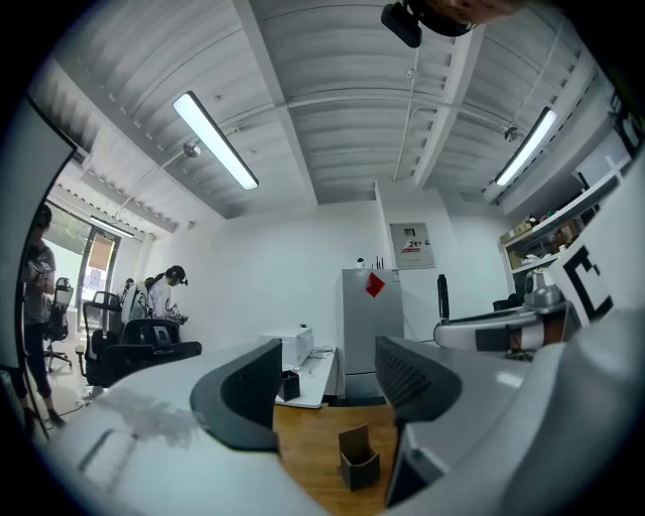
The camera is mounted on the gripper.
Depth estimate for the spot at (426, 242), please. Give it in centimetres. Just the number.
149.2

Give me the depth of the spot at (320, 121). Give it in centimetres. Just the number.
114.2

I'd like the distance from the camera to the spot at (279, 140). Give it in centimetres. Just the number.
132.1

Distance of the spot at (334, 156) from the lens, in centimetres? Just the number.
153.8

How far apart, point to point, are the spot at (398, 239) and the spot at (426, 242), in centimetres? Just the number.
33.1

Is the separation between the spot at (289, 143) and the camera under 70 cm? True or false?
false

